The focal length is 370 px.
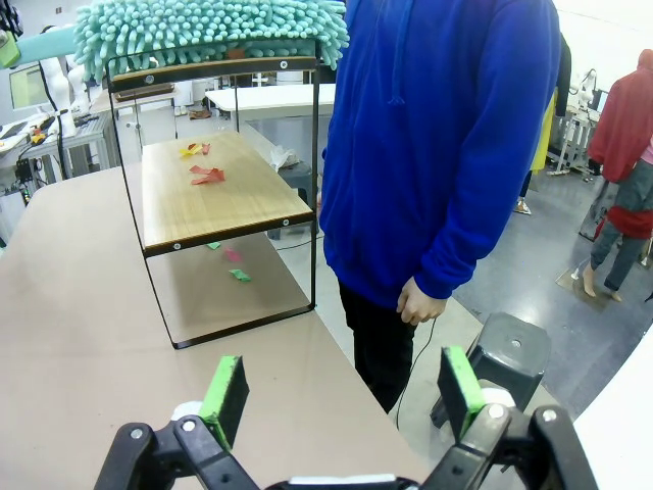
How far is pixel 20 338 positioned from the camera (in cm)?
42.7

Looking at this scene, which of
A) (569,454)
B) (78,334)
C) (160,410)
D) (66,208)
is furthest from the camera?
(66,208)

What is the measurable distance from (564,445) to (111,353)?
516 millimetres

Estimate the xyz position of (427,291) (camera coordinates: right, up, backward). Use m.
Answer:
(0.159, -0.059, -0.569)

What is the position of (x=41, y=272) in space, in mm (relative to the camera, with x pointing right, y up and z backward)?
(-560, -34, -564)

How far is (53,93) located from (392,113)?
2060 mm

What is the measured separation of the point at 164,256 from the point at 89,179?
1.869ft

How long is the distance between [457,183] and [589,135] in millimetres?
4508

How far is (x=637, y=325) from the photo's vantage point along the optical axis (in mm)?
1595

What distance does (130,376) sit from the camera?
1.340 feet

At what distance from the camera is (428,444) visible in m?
1.173

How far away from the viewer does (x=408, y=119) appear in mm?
487

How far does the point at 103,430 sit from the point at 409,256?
53.3 centimetres

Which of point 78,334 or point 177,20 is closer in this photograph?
point 177,20

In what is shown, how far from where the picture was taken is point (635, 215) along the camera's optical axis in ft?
4.921

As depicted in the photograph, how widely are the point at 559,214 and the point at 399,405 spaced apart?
242.8 centimetres

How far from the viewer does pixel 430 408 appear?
51.39 inches

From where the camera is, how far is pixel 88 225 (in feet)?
2.341

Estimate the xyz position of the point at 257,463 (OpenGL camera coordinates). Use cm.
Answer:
(-7.2, -21.7, -33.4)

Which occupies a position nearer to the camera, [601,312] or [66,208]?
[66,208]

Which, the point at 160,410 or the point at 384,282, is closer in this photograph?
the point at 160,410

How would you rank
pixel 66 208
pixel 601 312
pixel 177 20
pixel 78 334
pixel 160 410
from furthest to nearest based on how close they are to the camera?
1. pixel 601 312
2. pixel 66 208
3. pixel 78 334
4. pixel 160 410
5. pixel 177 20

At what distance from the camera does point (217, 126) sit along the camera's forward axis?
4441 mm
